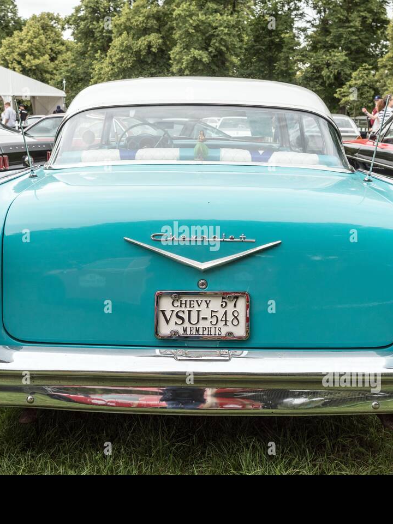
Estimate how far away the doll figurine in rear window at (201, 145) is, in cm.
323.8
